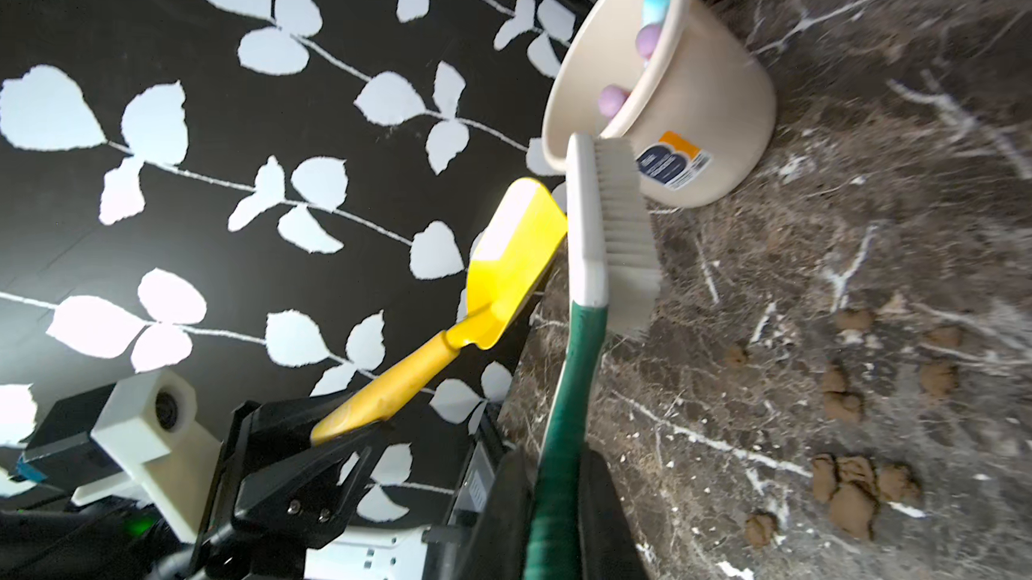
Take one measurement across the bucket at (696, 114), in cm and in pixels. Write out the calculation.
Physical span ~ 23.5 cm
Edges: (572, 43), (774, 106)
Span in pixels = sqrt((774 - 572)**2 + (106 - 43)**2) = 212 px
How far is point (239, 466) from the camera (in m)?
0.231
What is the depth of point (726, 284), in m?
0.412
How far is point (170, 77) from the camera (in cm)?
53.9
